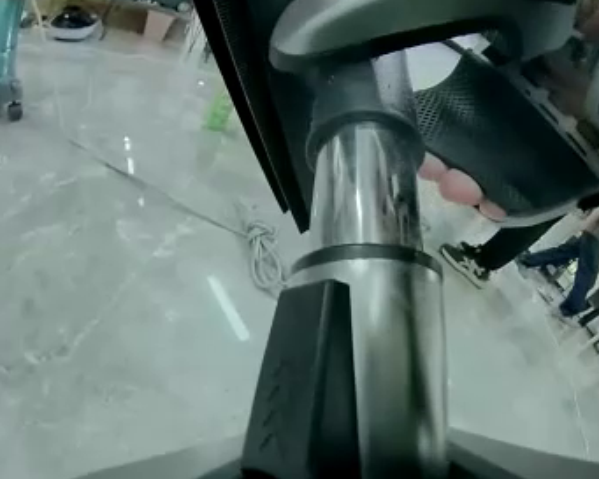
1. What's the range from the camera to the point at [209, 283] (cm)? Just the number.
46.4
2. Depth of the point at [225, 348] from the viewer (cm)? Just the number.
37.8
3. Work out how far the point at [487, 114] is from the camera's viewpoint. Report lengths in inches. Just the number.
4.1
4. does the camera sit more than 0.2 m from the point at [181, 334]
yes
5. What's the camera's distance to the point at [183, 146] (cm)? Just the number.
81.6
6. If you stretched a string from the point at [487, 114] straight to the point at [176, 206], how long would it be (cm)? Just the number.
59.8
